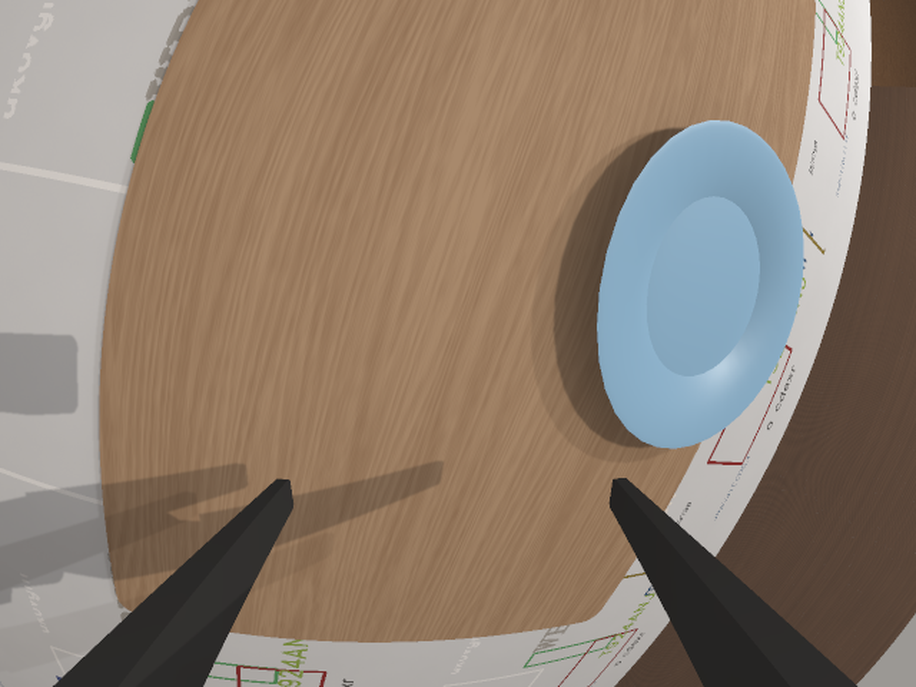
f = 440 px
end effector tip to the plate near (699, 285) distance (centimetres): 14.8
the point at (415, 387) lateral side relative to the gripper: left
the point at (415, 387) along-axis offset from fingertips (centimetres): 3.6
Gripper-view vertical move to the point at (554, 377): up
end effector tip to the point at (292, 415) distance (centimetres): 6.2
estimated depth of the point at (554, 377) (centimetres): 17.6
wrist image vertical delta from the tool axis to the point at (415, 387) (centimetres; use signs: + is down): -2.5
